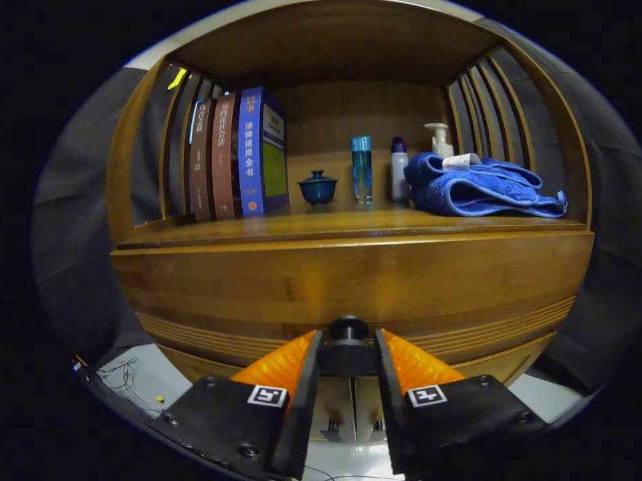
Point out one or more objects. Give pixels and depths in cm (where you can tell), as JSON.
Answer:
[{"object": "bench", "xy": [352, 234], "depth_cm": 14.9}, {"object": "dark round knob", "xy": [348, 329]}, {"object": "small lidded cup", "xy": [317, 188], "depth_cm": 36.9}, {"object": "folded blue towel", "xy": [482, 190], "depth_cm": 15.6}, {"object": "drawer", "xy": [352, 287], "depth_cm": 14.9}]

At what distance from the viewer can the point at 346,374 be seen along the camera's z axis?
4.60 inches

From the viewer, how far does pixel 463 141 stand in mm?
369

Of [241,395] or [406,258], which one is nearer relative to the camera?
[241,395]

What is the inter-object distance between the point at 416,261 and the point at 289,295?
96mm

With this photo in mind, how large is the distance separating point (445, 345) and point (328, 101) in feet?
1.853

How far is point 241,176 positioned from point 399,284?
304 mm

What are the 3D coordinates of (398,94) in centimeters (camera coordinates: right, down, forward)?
(16.8, -41.2, 39.2)

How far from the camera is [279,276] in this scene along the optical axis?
15.5 centimetres

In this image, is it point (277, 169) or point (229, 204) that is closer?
point (229, 204)

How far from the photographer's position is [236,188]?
1.117 ft

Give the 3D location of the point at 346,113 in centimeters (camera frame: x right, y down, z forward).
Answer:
(4.7, -33.6, 42.4)

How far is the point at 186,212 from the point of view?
0.320 meters

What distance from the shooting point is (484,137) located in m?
0.280

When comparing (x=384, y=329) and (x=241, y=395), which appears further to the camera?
(x=384, y=329)

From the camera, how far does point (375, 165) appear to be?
0.446 metres

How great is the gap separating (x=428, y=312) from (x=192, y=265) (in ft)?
0.650

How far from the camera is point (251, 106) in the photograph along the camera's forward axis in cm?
28.9
